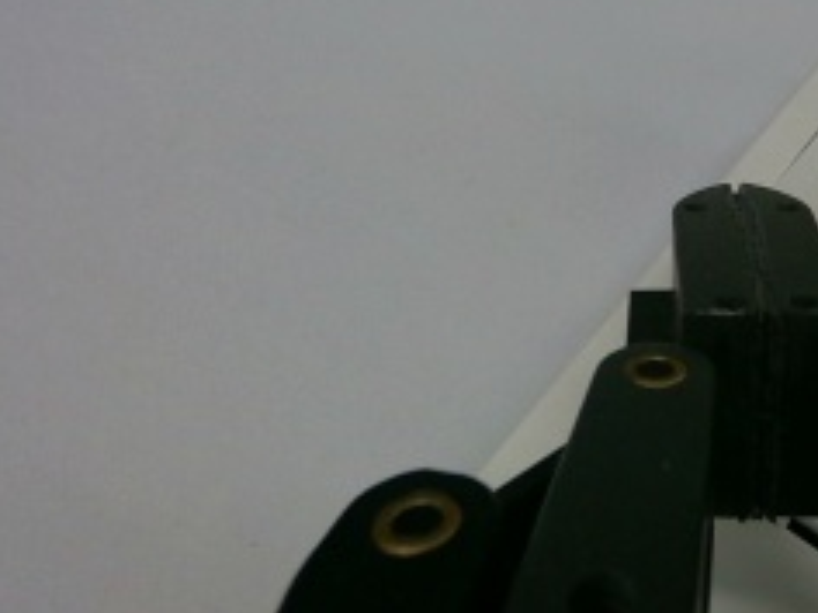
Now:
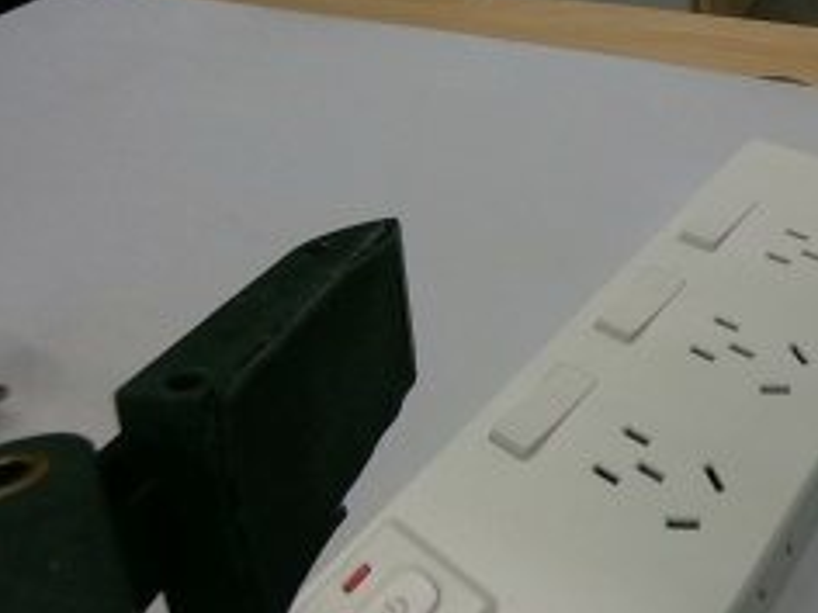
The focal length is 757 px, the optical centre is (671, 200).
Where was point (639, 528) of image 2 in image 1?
out of view
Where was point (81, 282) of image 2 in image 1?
out of view
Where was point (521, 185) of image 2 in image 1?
[442, 53]
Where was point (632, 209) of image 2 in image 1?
[637, 117]
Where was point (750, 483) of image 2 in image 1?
out of view
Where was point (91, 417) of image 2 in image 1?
out of view
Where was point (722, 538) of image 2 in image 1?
out of view
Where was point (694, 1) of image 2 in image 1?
out of view
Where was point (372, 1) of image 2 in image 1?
out of view
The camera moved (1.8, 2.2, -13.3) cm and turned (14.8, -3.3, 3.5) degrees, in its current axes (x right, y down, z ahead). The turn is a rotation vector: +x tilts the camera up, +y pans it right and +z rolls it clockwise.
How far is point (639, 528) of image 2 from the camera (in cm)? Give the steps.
Same point in image 1: out of view, so can't triangulate
Estimated depth ≈ 17.5 cm
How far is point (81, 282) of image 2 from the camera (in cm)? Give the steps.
Same point in image 1: out of view, so can't triangulate
Estimated depth ≈ 30.1 cm
